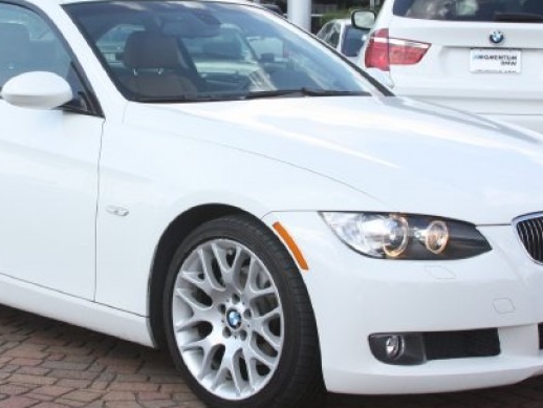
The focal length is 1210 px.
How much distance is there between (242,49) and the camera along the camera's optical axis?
18.0 ft

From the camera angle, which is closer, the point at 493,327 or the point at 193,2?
the point at 493,327

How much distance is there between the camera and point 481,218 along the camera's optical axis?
13.7 ft

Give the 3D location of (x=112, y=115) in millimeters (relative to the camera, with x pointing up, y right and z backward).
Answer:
(352, -635, -4818)

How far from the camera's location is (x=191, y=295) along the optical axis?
14.7 ft

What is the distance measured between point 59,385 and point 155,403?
0.45 meters

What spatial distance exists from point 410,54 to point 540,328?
15.1ft

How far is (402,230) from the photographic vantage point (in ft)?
13.4

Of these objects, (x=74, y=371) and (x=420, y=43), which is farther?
(x=420, y=43)

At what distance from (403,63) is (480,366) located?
477 centimetres

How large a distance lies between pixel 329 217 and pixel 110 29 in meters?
1.61

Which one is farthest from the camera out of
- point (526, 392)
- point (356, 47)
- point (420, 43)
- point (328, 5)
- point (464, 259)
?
point (328, 5)

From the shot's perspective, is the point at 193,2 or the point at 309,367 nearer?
the point at 309,367

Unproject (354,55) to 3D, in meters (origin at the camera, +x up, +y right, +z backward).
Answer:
(2.01, 1.13, -16.39)

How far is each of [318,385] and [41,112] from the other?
1696 mm

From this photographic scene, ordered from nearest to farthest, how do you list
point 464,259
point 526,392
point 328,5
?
1. point 464,259
2. point 526,392
3. point 328,5

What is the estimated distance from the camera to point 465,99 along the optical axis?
8.56m

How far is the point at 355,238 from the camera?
409 centimetres

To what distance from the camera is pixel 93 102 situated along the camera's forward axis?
16.1ft

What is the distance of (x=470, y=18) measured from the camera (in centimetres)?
859

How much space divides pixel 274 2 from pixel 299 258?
33.3 metres

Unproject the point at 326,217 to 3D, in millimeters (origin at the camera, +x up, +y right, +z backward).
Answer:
(-45, 185, -4117)

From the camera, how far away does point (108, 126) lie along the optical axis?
480cm
